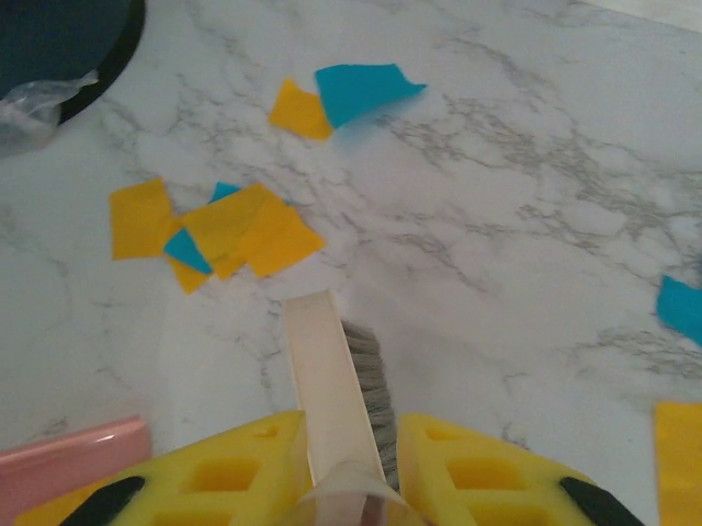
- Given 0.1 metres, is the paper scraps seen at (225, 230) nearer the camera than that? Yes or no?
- No
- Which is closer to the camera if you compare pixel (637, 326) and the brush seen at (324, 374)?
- The brush seen at (324, 374), I think.
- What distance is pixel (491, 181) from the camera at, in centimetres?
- Its depth is about 28.5 centimetres.
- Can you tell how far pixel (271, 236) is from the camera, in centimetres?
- 27.3 centimetres.
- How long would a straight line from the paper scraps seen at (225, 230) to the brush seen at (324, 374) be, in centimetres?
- Straight line: 14.5 centimetres.
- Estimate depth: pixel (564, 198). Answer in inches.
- That's 11.0 inches.
